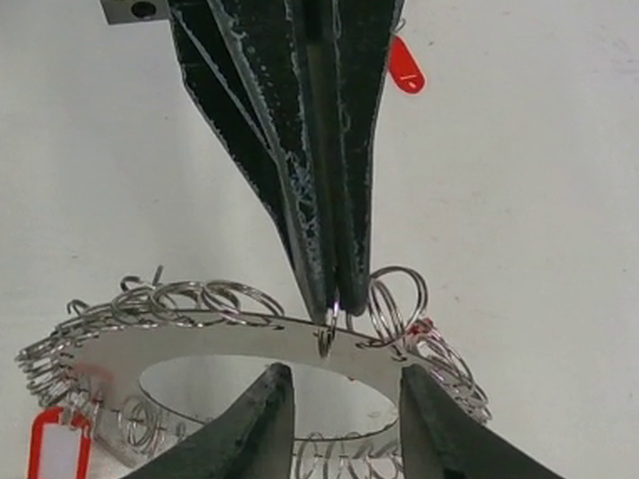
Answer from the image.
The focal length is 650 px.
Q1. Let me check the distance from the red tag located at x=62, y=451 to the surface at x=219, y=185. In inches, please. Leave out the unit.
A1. 6.2

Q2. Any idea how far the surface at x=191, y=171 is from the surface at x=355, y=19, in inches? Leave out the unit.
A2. 9.5

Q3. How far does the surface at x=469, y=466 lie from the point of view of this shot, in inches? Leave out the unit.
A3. 3.3

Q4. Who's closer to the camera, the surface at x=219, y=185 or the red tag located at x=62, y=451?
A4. red tag located at x=62, y=451

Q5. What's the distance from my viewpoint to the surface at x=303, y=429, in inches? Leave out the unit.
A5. 12.4

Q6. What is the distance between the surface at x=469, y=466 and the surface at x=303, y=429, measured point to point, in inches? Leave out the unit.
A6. 9.4

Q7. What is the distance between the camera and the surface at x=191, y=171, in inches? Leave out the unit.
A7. 14.0

